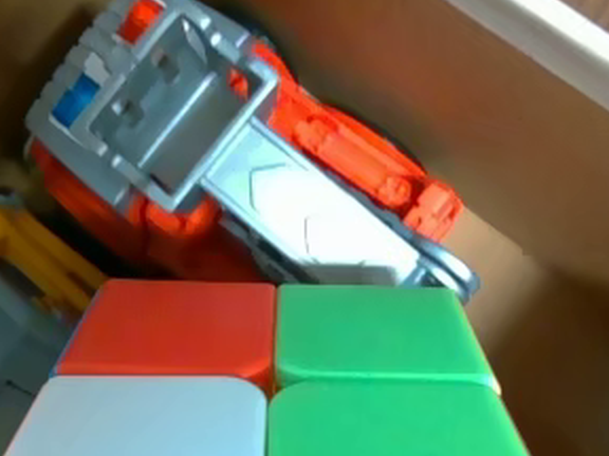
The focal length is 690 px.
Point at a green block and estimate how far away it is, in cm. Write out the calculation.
Location: (358, 332)
Opposite edges: (278, 335), (474, 335)
Apparent size = 474 − 278 = 196 px
Physical size ≈ 2.4 cm
Distance = focal length × physical size ÷ apparent size = 690 × 2.4 ÷ 196 = 8.4 cm
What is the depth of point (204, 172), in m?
0.12
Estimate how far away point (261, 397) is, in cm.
7.5
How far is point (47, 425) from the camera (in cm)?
7.2
